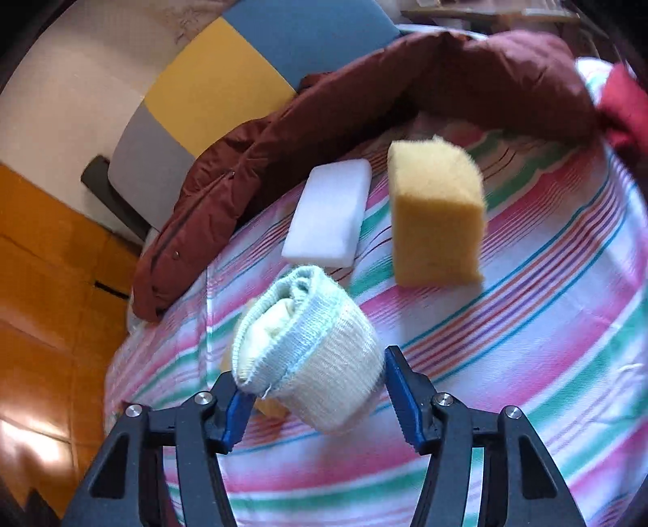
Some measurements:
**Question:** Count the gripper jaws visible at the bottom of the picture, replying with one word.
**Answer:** Two

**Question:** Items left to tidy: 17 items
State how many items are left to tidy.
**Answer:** 17 items

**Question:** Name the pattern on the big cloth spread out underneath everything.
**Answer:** Multicoloured stripes

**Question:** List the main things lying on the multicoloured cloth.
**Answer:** There is a maroon padded jacket, a white block, a yellow sponge and a bunched-up pale knitted item.

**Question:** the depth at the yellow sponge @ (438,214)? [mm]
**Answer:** 91 millimetres.

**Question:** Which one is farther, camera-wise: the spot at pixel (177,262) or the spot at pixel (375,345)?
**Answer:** The spot at pixel (177,262).

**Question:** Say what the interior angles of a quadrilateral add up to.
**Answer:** The interior angles of a quadrilateral add up to 360 degrees.

